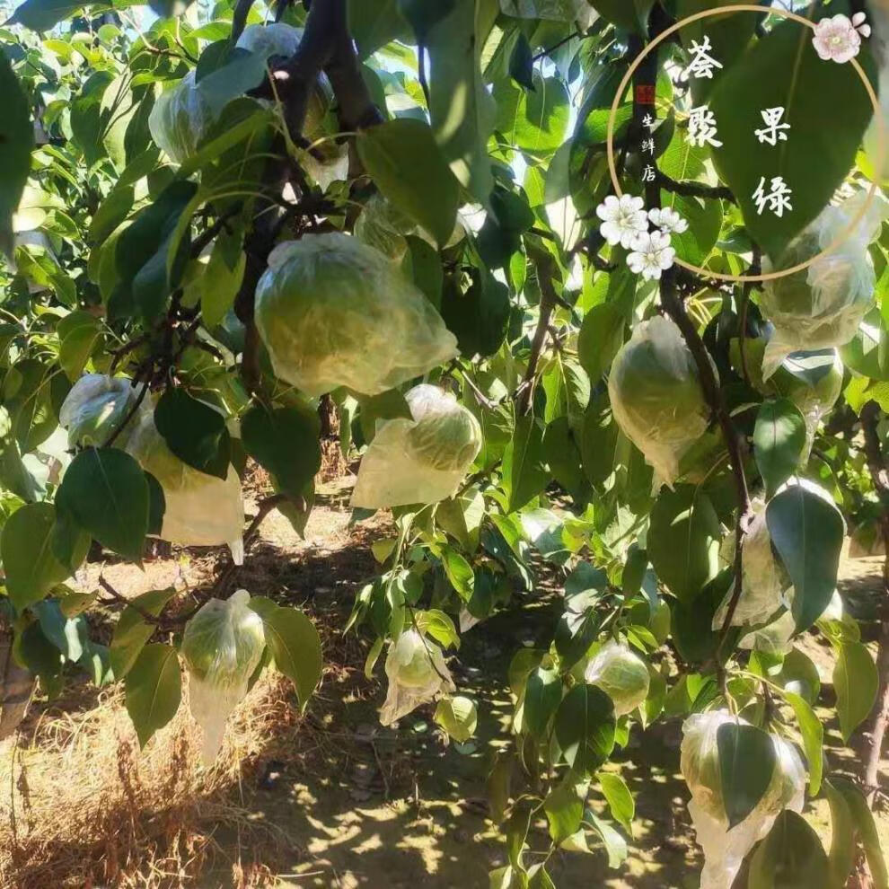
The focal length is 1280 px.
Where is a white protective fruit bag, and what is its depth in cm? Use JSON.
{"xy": [346, 319], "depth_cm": 85.7}
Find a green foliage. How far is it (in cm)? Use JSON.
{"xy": [108, 499], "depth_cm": 91.6}
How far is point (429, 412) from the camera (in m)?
1.197
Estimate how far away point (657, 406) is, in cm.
101.0
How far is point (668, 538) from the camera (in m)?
1.074
